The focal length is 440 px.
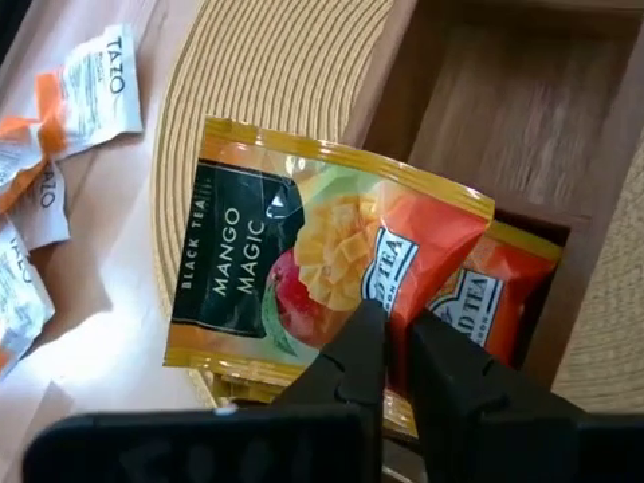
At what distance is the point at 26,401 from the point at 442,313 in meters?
0.26

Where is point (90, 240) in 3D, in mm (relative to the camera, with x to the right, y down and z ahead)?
(-130, 0, 257)

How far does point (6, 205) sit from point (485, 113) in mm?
265

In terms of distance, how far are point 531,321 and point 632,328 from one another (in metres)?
0.05

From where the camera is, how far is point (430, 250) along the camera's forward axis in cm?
9.5

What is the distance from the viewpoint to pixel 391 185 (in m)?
0.10

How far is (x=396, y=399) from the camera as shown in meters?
0.10

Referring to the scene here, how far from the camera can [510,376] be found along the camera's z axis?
0.07 metres

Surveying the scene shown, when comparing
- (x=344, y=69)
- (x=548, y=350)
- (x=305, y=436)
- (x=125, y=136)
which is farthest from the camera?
(x=125, y=136)

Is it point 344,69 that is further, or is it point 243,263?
point 344,69

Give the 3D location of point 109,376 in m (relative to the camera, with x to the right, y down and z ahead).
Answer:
(-0.109, 0.070, 0.232)

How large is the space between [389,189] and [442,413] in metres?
0.05

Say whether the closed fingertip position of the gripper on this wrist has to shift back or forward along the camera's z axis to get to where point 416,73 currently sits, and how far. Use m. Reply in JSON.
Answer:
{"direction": "forward", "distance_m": 0.051}

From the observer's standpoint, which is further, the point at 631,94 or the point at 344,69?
the point at 344,69

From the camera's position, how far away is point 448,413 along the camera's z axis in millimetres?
68

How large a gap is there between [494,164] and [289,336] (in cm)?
10.1

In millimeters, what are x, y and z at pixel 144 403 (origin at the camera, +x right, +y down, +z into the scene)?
(-87, 80, 220)

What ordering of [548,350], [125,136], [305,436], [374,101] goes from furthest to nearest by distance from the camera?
[125,136], [374,101], [548,350], [305,436]

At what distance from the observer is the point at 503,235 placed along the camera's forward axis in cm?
11.4

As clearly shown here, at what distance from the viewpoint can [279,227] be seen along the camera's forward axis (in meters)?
0.11

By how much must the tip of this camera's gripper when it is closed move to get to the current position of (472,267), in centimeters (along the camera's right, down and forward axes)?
(2.0, -1.3, 0.3)

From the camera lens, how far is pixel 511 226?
11.6 centimetres

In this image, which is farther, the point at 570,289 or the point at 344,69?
the point at 344,69

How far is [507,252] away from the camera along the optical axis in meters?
0.11

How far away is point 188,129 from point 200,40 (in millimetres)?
52

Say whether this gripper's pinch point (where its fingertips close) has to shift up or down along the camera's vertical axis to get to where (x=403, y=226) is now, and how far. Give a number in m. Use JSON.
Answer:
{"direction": "up", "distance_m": 0.024}

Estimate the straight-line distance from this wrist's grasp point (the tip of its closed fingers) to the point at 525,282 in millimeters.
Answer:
35
